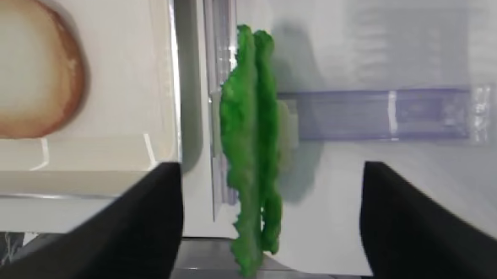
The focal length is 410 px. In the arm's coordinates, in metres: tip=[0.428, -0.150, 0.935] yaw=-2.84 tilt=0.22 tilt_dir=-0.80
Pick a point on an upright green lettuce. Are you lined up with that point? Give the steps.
Upright green lettuce: pixel (251, 159)
Where the gripper would land: (284, 137)
Error right in the image: about -0.012 m
Error up in the image: about -0.004 m
Image right, in the arm's axes = (cos(yaw), sin(yaw)) = (cos(-2.84), sin(-2.84)) = (-0.955, -0.297)
Image up, in the arm's axes = (-sin(yaw), cos(yaw)) = (0.297, -0.955)
Move = error right * image right + error up * image up = -0.012 * (-0.955, -0.297) + (-0.004) * (0.297, -0.955) = (0.010, 0.007) m
Goal = tip + move = (0.428, -0.150) + (0.010, 0.007) = (0.438, -0.143) m
Distance to move = sqrt(0.010^2 + 0.007^2) = 0.012 m
Lined up (within 0.02 m)? 0.012 < 0.02, so yes
